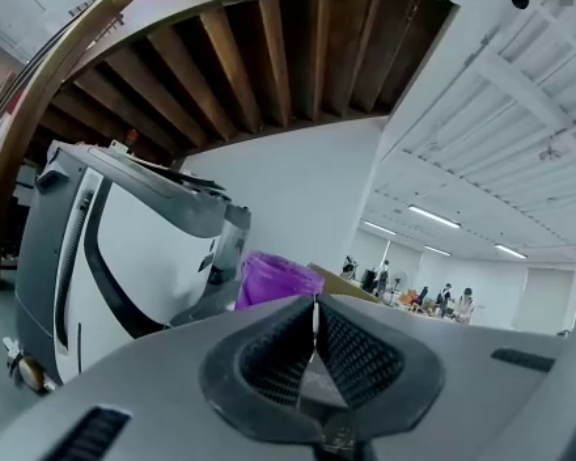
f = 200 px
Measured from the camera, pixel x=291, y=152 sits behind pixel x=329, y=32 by 2.9 feet.
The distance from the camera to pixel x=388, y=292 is 16.6 feet.
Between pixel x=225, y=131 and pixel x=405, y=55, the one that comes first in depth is pixel x=405, y=55.
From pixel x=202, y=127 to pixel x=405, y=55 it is 5.9 feet.
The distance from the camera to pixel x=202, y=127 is 5.2 feet.
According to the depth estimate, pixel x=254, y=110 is 4.7 feet from the camera.
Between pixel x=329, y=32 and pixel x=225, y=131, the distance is 3.8 feet.
